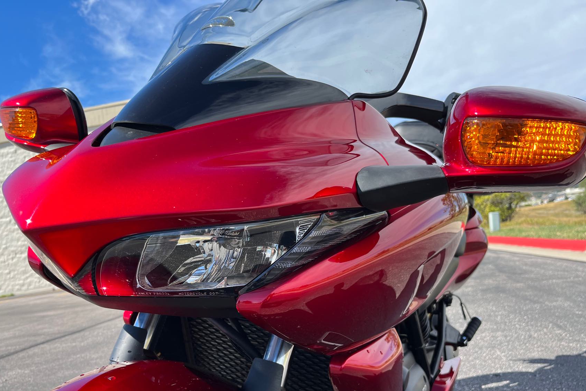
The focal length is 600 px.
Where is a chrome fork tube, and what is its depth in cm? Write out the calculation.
Position in the image: (279, 354)
Endpoints: (273, 334), (285, 383)
Apparent span = sqrt((285 - 273)^2 + (383 - 334)^2) = 50 px
Actual span ≈ 6.5 cm
Depth = focal length * actual span / apparent span = 600 * 6.5 / 50 = 78.0 cm
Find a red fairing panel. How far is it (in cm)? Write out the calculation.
Position in the image: (189, 180)
Endpoints: (13, 210), (418, 160)
Apparent span = sqrt((418 - 13)^2 + (210 - 160)^2) = 408 px
Actual span ≈ 47.5 cm
Depth = focal length * actual span / apparent span = 600 * 47.5 / 408 = 69.9 cm
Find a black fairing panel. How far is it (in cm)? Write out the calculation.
Position in the image: (210, 99)
Endpoints: (117, 115), (340, 91)
Apparent span = sqrt((340 - 117)^2 + (115 - 91)^2) = 224 px
Actual span ≈ 29.8 cm
Depth = focal length * actual span / apparent span = 600 * 29.8 / 224 = 79.8 cm
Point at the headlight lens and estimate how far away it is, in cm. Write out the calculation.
Position in the image: (223, 255)
Endpoints: (97, 277), (384, 221)
Apparent span = sqrt((384 - 97)^2 + (277 - 221)^2) = 292 px
Actual span ≈ 35.0 cm
Depth = focal length * actual span / apparent span = 600 * 35.0 / 292 = 71.9 cm
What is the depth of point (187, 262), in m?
0.72
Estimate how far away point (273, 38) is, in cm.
84.8
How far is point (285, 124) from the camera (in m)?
0.76
